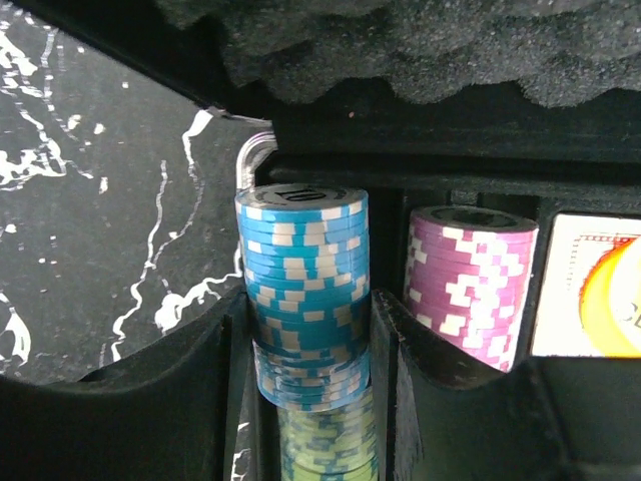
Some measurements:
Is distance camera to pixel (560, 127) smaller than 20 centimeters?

Yes.

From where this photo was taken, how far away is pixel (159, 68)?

About 8.5 centimeters.

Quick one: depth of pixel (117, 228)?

About 19.7 centimeters.

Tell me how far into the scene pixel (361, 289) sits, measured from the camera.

About 13.1 centimeters.

